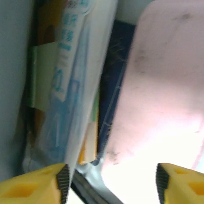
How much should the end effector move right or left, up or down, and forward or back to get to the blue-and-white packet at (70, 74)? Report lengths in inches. 1.7 to the left / 1.0 up / 4.0 forward
